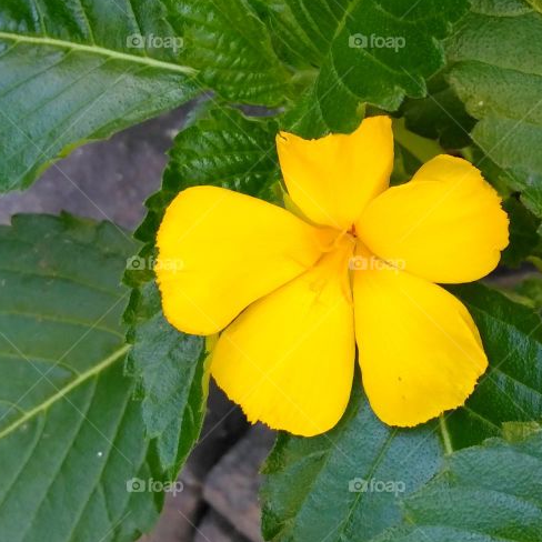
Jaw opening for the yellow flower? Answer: 5.2 centimetres
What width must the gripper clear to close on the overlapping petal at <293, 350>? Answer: 2.0 centimetres
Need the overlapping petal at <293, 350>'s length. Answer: 3.1 centimetres
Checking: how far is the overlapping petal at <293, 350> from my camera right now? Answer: 25.0 centimetres
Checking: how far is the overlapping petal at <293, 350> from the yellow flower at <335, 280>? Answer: 1.4 centimetres
